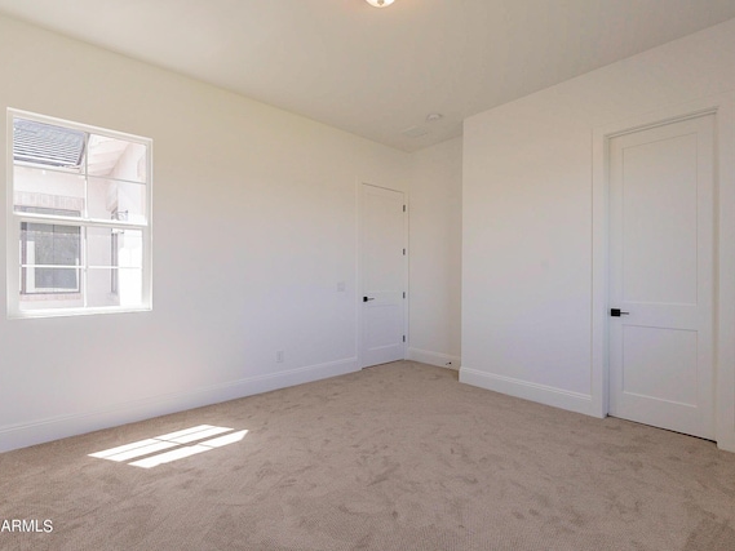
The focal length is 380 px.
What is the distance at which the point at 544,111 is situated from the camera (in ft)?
12.1

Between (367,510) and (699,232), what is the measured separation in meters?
3.11

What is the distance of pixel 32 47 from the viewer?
2.81 meters

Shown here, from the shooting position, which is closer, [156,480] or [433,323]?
[156,480]

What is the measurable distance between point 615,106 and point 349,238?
3032 mm

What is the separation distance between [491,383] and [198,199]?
141 inches

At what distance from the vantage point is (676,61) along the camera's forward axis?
114 inches

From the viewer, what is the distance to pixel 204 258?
3650 mm

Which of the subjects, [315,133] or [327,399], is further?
[315,133]

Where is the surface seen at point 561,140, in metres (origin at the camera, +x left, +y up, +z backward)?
(-1.85, 1.30, -3.58)

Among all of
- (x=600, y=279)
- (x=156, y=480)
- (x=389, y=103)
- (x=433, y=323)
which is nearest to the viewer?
(x=156, y=480)

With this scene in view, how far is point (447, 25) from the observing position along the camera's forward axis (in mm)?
2736

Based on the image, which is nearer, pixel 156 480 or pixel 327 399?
pixel 156 480

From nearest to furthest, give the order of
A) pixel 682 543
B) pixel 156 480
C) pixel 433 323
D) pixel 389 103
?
pixel 682 543 → pixel 156 480 → pixel 389 103 → pixel 433 323

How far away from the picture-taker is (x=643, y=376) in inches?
124

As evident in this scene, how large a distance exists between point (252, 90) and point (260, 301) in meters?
2.13

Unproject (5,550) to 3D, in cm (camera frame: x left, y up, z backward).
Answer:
(165, -126, -175)

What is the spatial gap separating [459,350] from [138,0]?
4.62m

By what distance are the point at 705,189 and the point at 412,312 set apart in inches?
139

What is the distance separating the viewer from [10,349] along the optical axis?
274cm

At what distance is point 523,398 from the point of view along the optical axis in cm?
383

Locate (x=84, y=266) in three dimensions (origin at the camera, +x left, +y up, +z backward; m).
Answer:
(2.28, 0.07, -3.09)

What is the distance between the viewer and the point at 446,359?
5104mm
